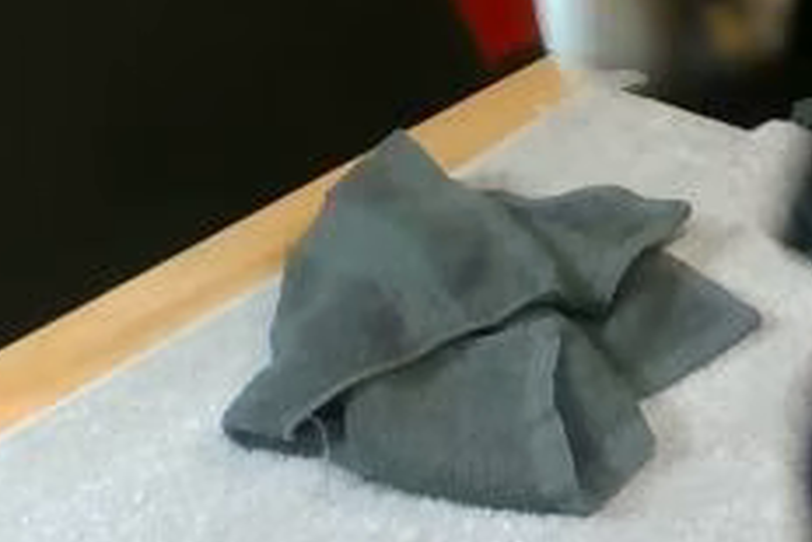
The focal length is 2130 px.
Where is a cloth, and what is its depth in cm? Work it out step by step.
Location: (474, 344)
Endpoints: (285, 284), (677, 378)
Apparent size = sqrt((677 - 285)^2 + (378 - 284)^2) = 403 px
Physical size ≈ 15.0 cm
Distance from the camera = focal length * physical size / apparent size = 2130 * 15.0 / 403 = 79.3 cm
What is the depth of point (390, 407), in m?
0.709
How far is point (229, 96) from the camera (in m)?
1.508
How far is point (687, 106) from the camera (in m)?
0.927
